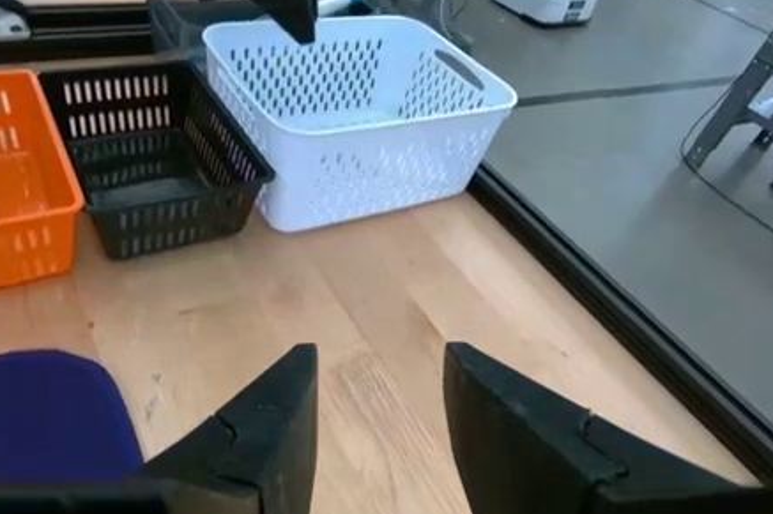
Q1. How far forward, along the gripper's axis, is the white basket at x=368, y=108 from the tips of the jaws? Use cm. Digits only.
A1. 43.5

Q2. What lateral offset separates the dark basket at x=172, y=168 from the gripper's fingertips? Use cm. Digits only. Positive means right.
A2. -12.1

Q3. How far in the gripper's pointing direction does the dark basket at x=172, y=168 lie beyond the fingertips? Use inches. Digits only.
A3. 12.6

